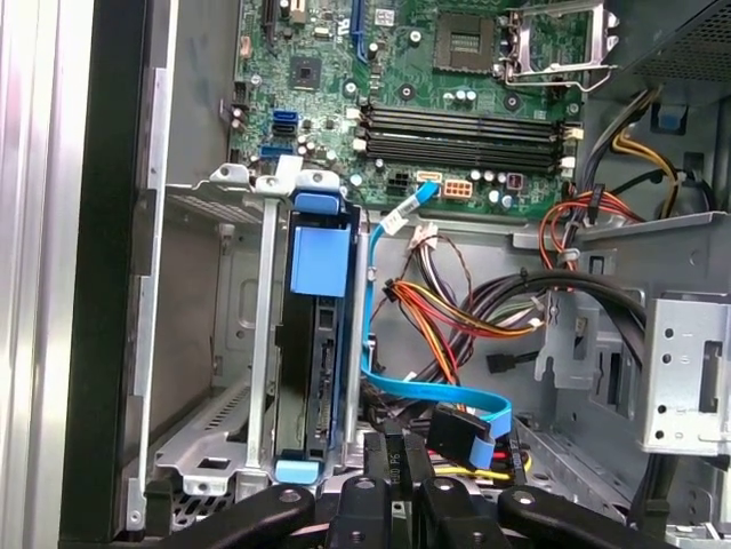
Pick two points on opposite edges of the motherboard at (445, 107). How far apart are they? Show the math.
Physical size ≈ 24.4 cm
Edges: (231, 104), (581, 110)
Size in pixels = sqrt((581 - 231)^2 + (110 - 104)^2) = 350 px
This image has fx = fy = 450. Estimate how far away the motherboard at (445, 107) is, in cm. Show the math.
Depth = focal length * physical size / size in pixels = 450 * 24.4 / 350 = 31.4 cm
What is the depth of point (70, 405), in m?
0.16
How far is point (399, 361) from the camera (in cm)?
33.4
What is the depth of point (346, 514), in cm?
9.6
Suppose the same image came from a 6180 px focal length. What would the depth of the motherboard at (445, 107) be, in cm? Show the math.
Depth = focal length * physical size / size in pixels = 6180 * 24.4 / 350 = 430.8 cm
